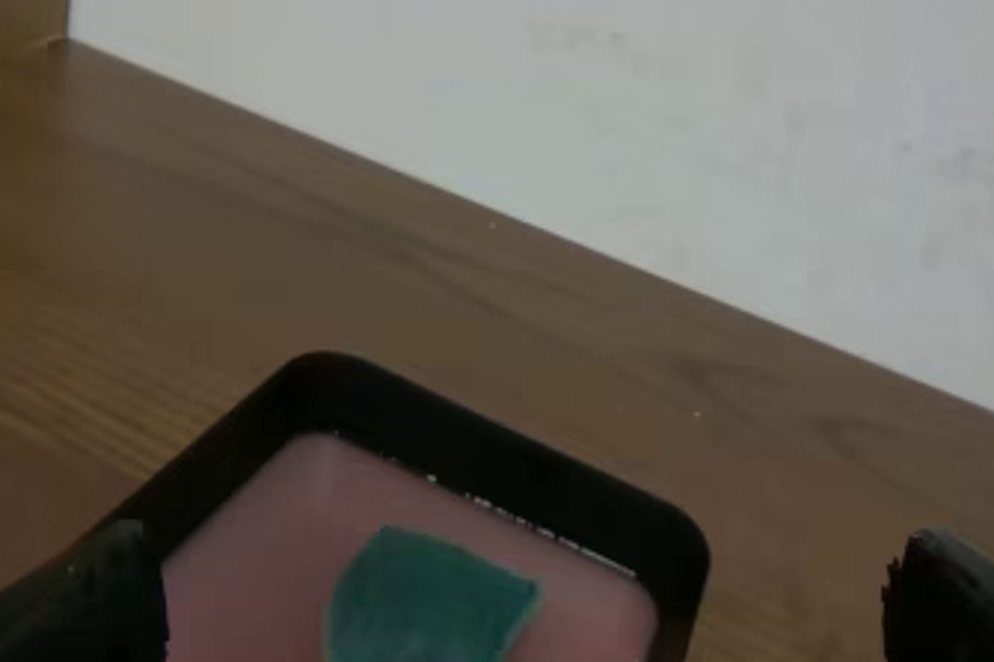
Is the separation between the green sponge and the tool tip below 10 centimetres? No
